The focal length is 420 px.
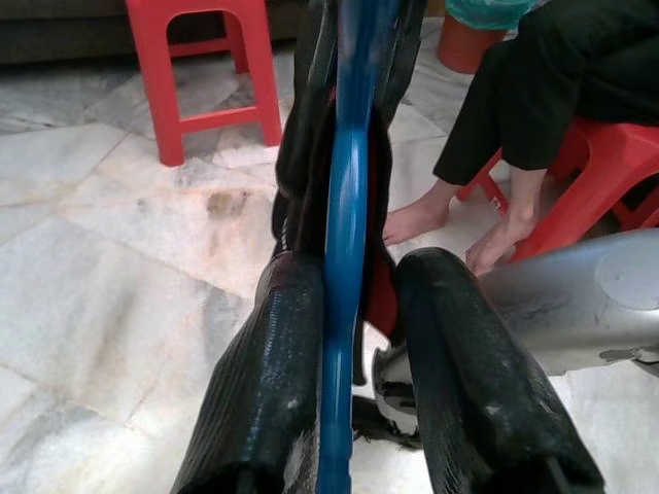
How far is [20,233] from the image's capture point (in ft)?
3.08

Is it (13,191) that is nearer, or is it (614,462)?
(614,462)

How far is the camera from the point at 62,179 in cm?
102.8

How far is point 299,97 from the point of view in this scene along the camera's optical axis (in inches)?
5.28

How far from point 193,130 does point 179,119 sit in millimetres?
44

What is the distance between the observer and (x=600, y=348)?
0.903 feet

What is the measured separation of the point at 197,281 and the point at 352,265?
90.1 cm

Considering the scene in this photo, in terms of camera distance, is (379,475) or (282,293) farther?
(379,475)

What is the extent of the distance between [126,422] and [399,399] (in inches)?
21.77

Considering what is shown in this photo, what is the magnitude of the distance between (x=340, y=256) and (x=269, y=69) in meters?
1.05

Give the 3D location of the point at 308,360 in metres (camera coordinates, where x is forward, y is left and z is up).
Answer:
(0.062, 0.004, -0.018)

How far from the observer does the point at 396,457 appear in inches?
29.75

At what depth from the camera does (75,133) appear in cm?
111.2

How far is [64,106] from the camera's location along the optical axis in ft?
3.80

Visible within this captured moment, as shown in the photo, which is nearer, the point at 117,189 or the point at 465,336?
the point at 465,336

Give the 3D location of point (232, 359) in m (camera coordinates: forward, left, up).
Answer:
(0.063, 0.016, -0.018)

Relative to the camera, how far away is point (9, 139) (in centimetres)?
107.5
